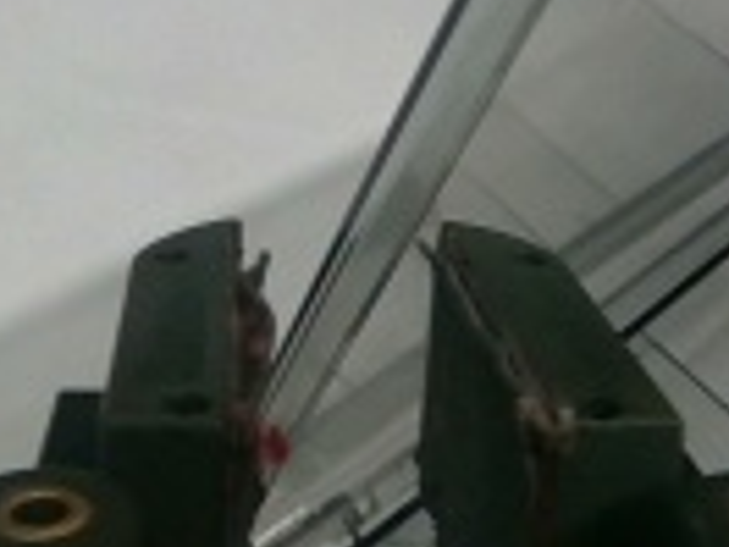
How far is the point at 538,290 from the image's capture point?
92mm

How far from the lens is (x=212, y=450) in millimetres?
75

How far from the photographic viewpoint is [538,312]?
0.09 meters

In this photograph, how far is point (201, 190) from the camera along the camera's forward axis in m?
0.25

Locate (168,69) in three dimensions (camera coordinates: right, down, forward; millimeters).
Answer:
(-45, -46, 270)

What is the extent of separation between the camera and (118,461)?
7.5 centimetres

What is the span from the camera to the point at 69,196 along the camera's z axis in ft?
0.77

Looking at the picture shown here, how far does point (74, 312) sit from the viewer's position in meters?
0.22

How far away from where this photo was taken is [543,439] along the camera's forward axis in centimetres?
7.5

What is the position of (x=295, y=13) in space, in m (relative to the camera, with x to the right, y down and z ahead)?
(-0.018, -0.064, 0.299)

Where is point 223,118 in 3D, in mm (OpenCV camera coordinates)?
(-32, -34, 265)

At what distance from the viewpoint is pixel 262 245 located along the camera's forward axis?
0.24 m
